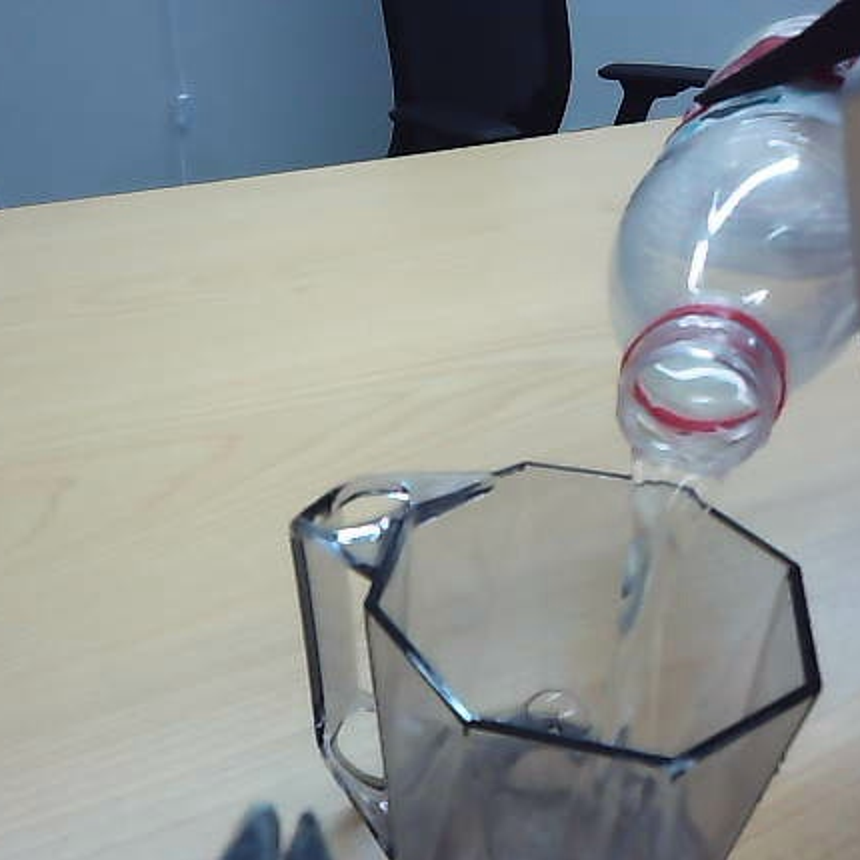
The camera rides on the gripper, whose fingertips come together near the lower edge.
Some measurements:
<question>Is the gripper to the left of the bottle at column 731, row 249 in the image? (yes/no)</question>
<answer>yes</answer>
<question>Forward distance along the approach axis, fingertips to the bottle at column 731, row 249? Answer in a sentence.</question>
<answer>Projected onto the approach axis, the distance from the fingertips to the bottle at column 731, row 249 comes to 5.4 in.</answer>
